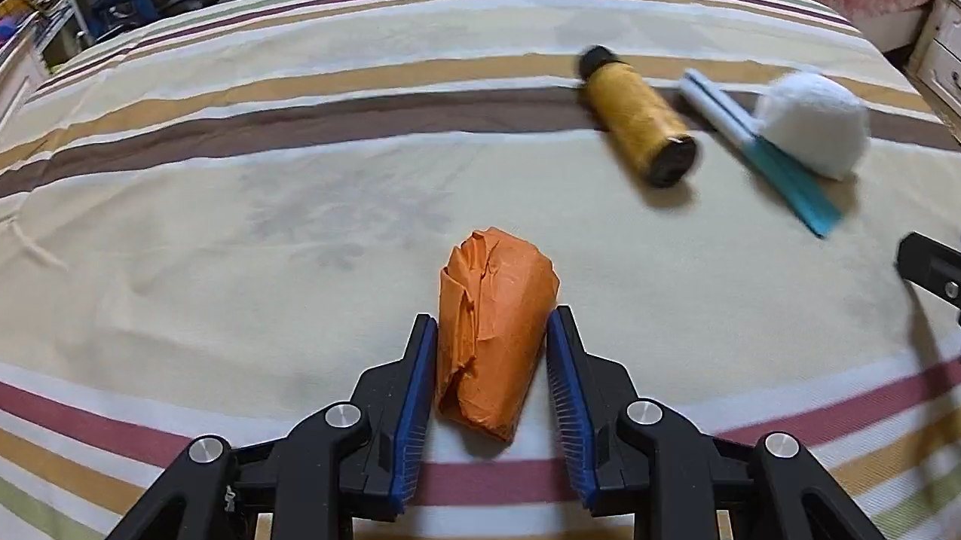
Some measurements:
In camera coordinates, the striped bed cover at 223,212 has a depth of sixteen centimetres.
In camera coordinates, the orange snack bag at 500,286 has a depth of eleven centimetres.
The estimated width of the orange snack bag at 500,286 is three centimetres.
